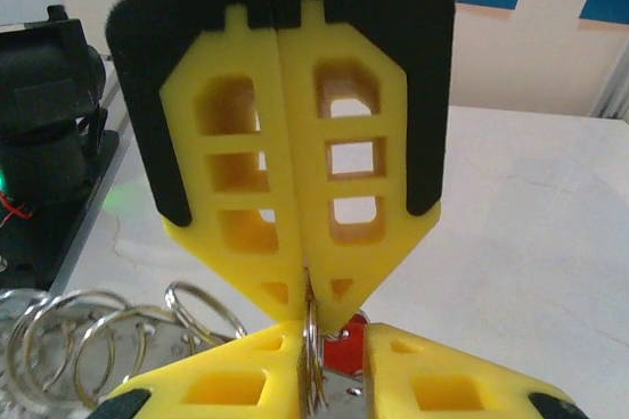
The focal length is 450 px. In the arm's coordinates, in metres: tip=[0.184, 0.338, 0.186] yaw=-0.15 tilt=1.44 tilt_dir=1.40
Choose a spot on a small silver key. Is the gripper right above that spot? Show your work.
Small silver key: at (313, 366)
Where the gripper would land: (338, 343)
Offset right in the image ≈ -0.005 m
Offset up in the image ≈ -0.007 m
Image right, in the arm's axes = (cos(yaw), sin(yaw)) = (cos(-0.15), sin(-0.15)) = (0.989, -0.149)
Image up, in the arm's axes = (-sin(yaw), cos(yaw)) = (0.149, 0.989)
Move = offset right * image right + offset up * image up = -0.005 * (0.989, -0.149) + (-0.007) * (0.149, 0.989) = (-0.006, -0.006) m
Goal = tip + move = (0.184, 0.338) + (-0.006, -0.006) = (0.178, 0.332) m
Distance to move = sqrt((-0.006)^2 + (-0.006)^2) = 0.008 m
Lined up (within 0.02 m)? 0.008 < 0.02, so yes
